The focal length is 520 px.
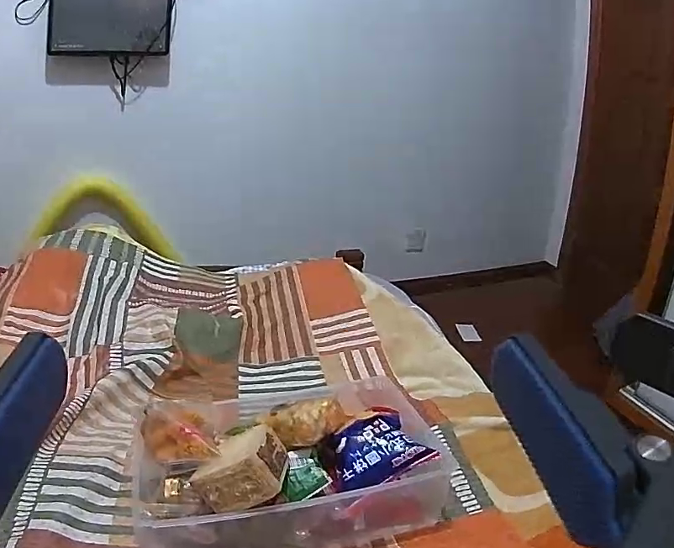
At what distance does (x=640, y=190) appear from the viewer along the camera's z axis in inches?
76.21

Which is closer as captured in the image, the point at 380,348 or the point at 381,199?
the point at 380,348

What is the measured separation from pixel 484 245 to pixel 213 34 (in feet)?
4.983

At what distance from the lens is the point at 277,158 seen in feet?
5.873

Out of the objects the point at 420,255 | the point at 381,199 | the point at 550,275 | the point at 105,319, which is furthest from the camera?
the point at 550,275

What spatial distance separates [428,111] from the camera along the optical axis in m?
1.957

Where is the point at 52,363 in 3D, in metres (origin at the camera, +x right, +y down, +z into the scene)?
(-0.064, 0.023, 0.104)

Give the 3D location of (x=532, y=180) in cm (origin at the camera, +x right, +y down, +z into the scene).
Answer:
(94.6, -42.0, 233.4)

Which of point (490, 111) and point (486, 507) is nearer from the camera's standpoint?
point (486, 507)

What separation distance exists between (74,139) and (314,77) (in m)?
0.860

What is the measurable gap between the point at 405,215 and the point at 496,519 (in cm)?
175.6

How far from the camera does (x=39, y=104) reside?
1.386m

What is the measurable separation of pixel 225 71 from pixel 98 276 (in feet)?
3.279

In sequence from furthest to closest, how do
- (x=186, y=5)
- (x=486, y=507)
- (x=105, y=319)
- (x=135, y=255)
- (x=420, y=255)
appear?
(x=420, y=255), (x=186, y=5), (x=135, y=255), (x=105, y=319), (x=486, y=507)

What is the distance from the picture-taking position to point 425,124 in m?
1.979

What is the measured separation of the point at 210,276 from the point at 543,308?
170.2 centimetres

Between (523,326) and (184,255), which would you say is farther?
(523,326)

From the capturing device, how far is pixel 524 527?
401mm

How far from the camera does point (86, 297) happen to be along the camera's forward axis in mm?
805

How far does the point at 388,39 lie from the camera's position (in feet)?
5.822

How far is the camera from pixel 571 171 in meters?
2.338

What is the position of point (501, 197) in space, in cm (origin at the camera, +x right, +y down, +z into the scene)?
(76.3, -33.0, 229.0)

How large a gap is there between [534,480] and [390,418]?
166 mm
